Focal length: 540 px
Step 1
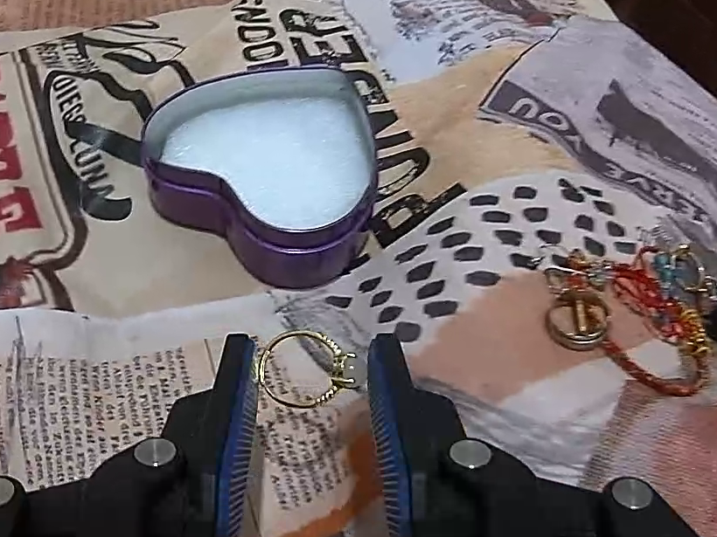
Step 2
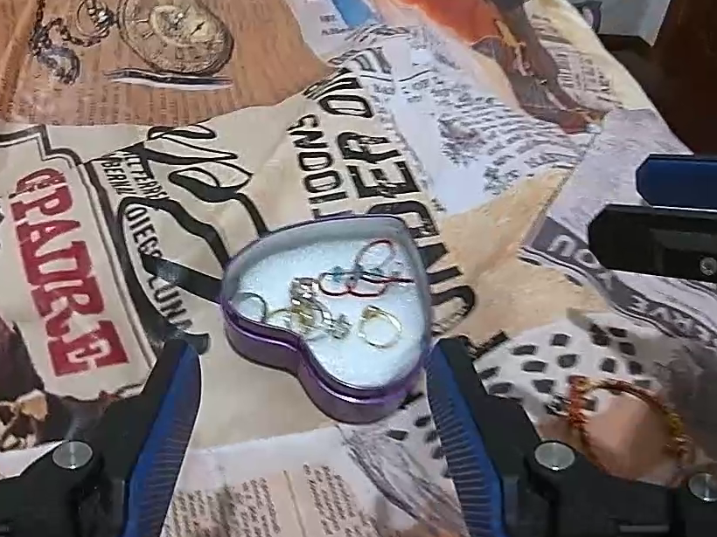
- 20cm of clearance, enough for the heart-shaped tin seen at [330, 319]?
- Yes.
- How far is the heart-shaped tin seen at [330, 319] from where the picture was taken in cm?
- 24.5cm.
